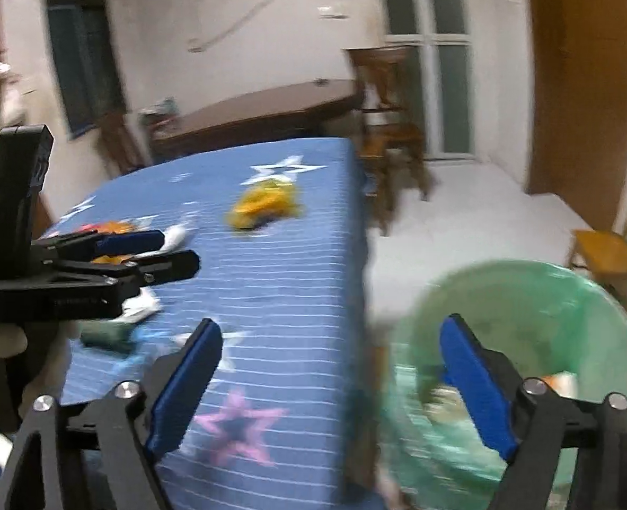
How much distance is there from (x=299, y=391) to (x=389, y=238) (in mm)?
1443

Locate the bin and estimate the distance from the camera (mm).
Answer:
(568, 292), 257 mm

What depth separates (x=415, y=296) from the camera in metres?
1.241

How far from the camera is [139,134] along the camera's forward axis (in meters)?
2.265

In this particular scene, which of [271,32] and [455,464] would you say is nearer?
[455,464]

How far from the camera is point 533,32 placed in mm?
1140

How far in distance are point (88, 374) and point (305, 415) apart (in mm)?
229

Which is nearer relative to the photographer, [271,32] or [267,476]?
[267,476]

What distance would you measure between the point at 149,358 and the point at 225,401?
97mm

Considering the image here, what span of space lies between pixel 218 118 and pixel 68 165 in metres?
1.102

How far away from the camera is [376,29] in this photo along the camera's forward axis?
1781 millimetres

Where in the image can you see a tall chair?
[388,122]

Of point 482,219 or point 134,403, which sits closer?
point 134,403

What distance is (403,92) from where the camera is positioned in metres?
1.928

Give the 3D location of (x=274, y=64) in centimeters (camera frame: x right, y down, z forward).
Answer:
(-29.1, -133.1, 200.5)

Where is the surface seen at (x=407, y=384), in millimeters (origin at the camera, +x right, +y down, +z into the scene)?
(67, 95, 217)

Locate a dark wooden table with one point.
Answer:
(266, 106)

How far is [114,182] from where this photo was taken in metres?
0.829

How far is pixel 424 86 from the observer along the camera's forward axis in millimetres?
2031

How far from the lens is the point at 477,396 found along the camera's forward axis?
78 millimetres
